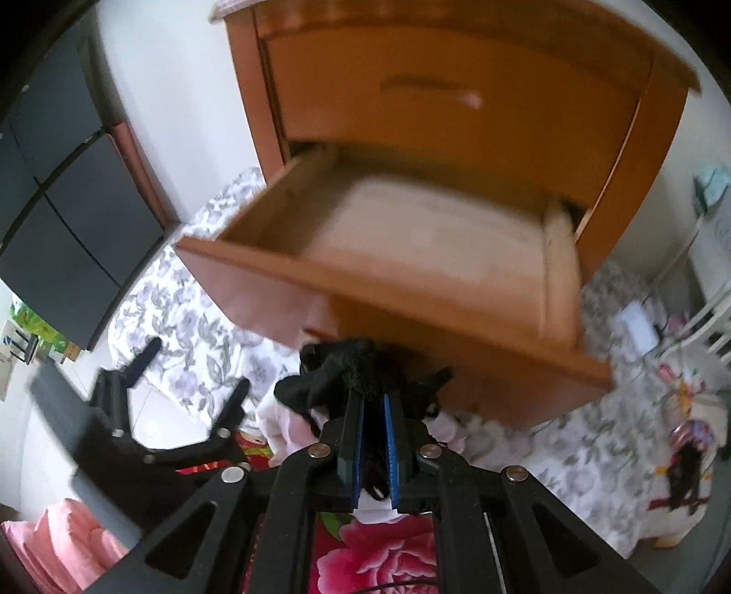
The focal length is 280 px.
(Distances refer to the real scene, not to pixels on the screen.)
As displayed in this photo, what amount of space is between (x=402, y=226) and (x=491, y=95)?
195 millimetres

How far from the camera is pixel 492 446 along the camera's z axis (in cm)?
35.3

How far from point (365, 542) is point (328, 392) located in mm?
159

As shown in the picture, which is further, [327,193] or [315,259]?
[327,193]

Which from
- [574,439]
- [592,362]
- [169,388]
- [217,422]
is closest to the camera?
[592,362]

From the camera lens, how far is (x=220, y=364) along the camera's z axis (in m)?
0.432

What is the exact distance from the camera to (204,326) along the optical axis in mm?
470

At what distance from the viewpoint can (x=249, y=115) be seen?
26.1 centimetres

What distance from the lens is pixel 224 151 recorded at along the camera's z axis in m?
0.808

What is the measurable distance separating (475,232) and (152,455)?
399 millimetres

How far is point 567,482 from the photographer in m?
0.305

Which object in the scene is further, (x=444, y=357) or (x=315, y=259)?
(x=315, y=259)

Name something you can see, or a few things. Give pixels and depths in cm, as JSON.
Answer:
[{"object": "red flowered cloth", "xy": [389, 552], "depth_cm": 17.8}]

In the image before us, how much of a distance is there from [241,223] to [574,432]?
1.840 feet

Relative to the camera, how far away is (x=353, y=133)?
10.34 inches

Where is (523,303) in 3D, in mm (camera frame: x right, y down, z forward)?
(169, -20, 277)

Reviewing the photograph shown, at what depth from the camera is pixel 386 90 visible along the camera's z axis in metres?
0.205

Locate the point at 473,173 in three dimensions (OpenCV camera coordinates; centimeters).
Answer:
(14.8, -21.3, 34.6)
